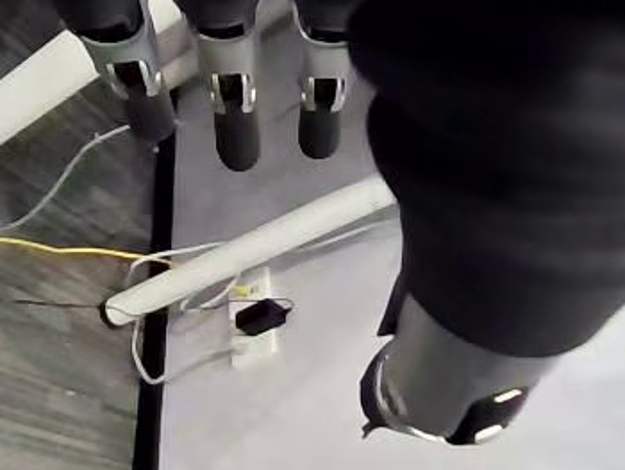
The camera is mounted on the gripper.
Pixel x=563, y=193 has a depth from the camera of 60mm.
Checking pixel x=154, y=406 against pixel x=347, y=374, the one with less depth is pixel x=347, y=374.
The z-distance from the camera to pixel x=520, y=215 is 65mm.
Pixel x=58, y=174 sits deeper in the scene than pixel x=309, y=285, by 134mm.
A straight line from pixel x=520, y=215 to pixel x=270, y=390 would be 780mm long.
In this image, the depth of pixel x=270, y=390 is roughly 803mm.
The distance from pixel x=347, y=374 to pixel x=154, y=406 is 360mm.
